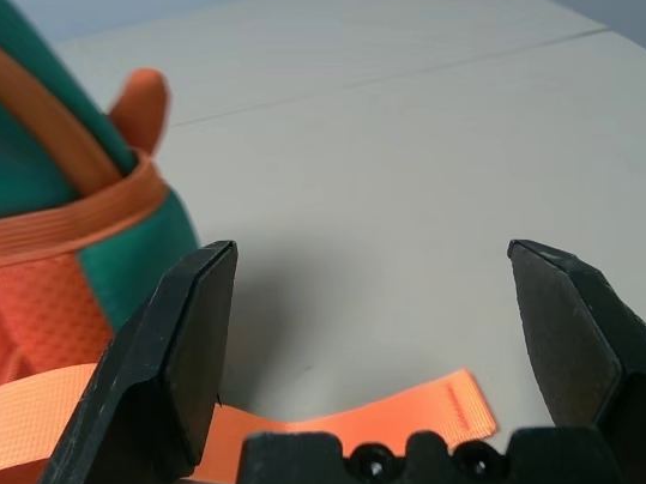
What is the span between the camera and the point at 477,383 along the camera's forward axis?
0.581ft

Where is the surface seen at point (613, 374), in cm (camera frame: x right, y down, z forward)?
(4.8, 2.2, 7.6)

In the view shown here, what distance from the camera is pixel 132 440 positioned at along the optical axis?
0.240 ft

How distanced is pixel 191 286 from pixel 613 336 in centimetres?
7.8

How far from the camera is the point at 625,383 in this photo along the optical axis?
2.93 inches

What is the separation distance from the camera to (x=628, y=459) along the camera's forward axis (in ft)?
0.252

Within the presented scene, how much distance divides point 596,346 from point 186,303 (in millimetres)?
75

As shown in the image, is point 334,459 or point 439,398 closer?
point 334,459

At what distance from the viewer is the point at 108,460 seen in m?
0.067

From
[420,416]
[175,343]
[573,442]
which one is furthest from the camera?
[420,416]

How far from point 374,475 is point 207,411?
4.5 cm

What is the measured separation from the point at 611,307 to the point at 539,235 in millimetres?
155

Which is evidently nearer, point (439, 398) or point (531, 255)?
point (531, 255)

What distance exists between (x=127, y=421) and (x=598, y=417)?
0.078 m

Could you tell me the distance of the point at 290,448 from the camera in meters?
0.062

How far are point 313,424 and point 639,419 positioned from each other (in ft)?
0.413

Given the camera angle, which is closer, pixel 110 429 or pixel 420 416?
pixel 110 429

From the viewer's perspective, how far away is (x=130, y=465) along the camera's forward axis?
0.236 ft

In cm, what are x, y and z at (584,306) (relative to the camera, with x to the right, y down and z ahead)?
(4.9, 1.2, 8.6)

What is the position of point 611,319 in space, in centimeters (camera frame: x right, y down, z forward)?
(5.2, 1.4, 8.2)

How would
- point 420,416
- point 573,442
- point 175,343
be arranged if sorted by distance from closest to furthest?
point 573,442, point 175,343, point 420,416

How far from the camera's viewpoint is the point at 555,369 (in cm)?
9.6

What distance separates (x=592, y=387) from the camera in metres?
0.082
